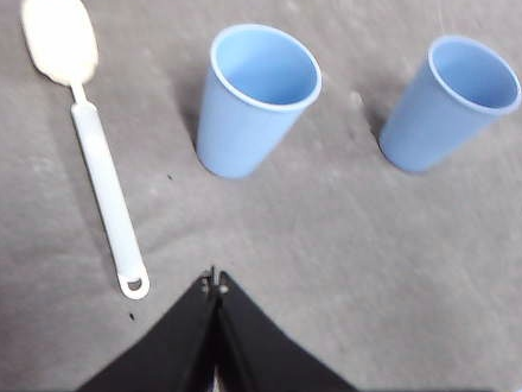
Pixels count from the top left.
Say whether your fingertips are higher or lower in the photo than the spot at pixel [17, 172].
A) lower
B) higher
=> A
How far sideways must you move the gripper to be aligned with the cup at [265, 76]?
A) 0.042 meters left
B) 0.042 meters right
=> B
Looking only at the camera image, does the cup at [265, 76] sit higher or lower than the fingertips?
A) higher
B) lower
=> A
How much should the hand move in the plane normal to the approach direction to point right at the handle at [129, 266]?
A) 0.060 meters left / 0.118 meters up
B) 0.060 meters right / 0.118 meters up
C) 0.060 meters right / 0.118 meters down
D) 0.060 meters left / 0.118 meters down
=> D
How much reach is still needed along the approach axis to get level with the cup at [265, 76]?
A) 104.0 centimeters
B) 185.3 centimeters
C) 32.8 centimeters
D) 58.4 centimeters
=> C
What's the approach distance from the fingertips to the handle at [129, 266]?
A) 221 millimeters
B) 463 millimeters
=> A
